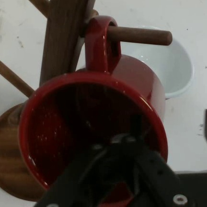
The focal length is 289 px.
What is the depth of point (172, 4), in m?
0.67
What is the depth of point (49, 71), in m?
0.23
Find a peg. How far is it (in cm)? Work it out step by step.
Location: (139, 35)
Opposite edges: (107, 32), (172, 38)
Apparent size = √((172 - 107)² + (38 - 32)²) = 65 px
Actual size ≈ 4.1 cm
Distance from the camera = focal length · actual size / apparent size = 289 · 4.1 / 65 = 18.2 cm
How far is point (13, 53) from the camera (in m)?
0.47
